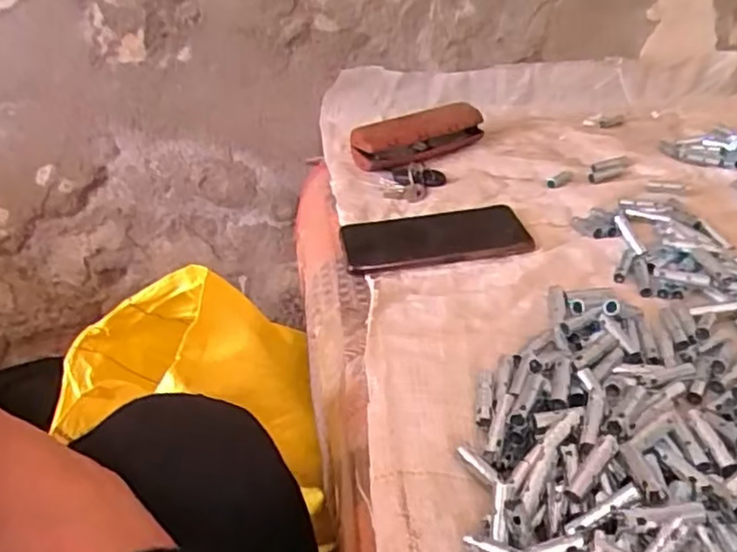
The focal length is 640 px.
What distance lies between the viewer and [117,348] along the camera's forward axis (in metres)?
0.699

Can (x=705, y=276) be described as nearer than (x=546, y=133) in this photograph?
Yes

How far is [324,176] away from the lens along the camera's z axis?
2.418ft

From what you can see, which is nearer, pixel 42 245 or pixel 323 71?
pixel 323 71

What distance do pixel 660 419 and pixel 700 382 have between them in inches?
2.97

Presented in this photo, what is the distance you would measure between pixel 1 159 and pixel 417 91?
0.505 metres

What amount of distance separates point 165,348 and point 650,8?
703mm

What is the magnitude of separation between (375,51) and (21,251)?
20.68 inches

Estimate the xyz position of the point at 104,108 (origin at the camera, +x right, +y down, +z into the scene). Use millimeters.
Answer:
(-308, -195, 764)

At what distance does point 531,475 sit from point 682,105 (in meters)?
0.718

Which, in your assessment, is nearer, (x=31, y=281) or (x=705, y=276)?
(x=705, y=276)

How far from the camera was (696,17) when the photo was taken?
799 millimetres

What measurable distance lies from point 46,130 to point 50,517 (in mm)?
608

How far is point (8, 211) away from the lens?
2.700 ft

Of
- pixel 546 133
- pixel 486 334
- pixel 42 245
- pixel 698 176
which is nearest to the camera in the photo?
pixel 486 334

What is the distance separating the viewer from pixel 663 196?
617mm

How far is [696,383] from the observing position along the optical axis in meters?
0.407

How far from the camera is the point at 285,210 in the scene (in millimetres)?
868

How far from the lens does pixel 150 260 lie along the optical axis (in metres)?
0.886

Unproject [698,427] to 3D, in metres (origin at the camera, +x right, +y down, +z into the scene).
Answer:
(0.195, 0.089, 0.370)

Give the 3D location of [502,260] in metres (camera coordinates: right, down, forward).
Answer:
(0.117, -0.013, 0.556)

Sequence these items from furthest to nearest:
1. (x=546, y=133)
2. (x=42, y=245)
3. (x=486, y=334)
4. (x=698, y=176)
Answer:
(x=42, y=245) > (x=546, y=133) > (x=698, y=176) > (x=486, y=334)

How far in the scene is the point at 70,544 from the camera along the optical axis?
27.2 cm
